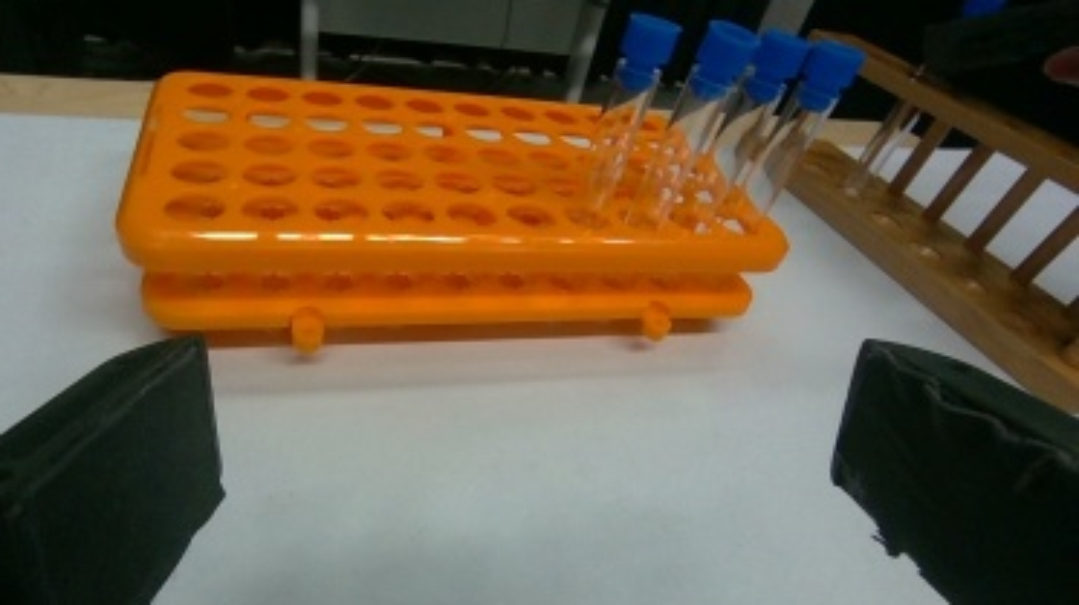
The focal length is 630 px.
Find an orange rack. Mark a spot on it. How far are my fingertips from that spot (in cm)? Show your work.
Where the fingertips would meet: pixel (519, 378), depth ≈ 11.4 cm
Orange rack: pixel (337, 206), depth ≈ 21.4 cm
Ahead = object depth - fingertip depth = 21.4 - 11.4 = 10.0 cm
Right of the fingertips ≈ -5.4 cm
Down from the fingertips ≈ -5.2 cm
Total distance = √(ahead² + right² + down²) = √(10.0² + (-5.4)² + (-5.2)²) = 12.5 cm
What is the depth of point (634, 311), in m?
0.25
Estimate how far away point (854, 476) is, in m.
0.08
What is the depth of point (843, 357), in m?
0.28
